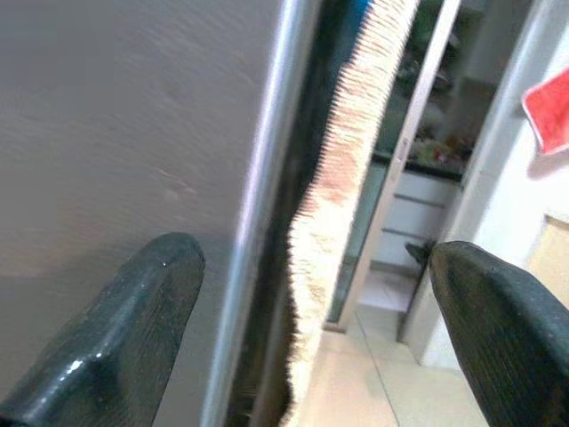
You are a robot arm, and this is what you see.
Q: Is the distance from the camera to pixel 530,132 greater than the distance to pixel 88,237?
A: Yes.
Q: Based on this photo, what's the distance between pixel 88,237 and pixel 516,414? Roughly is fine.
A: They're about 11 cm apart.
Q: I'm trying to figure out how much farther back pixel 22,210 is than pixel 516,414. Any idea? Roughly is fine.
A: 4 cm behind.
